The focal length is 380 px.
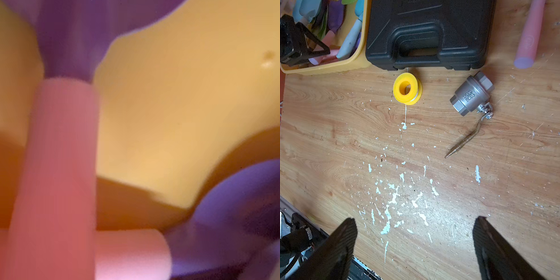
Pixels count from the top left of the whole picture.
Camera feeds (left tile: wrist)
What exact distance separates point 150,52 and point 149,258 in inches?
2.29

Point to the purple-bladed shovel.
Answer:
(56, 179)

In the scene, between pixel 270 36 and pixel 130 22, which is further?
pixel 270 36

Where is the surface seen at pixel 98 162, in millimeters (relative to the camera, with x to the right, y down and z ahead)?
(-14, 7, 124)

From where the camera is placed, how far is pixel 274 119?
0.451ft

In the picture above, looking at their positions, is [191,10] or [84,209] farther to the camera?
[191,10]

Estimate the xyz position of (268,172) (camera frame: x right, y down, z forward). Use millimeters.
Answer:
(39, 10, 137)

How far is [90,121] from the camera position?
89 mm

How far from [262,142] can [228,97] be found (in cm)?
1.9

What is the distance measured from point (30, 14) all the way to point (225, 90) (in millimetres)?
66

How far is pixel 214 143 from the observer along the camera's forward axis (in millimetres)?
134

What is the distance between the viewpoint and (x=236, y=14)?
126 mm

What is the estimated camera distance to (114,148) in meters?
0.125

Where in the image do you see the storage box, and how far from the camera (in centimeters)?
[188,107], 12.9 centimeters

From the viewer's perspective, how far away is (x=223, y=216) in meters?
0.136

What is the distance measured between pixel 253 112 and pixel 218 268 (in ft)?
0.157

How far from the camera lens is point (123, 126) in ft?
0.407

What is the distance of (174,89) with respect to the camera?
0.126 metres
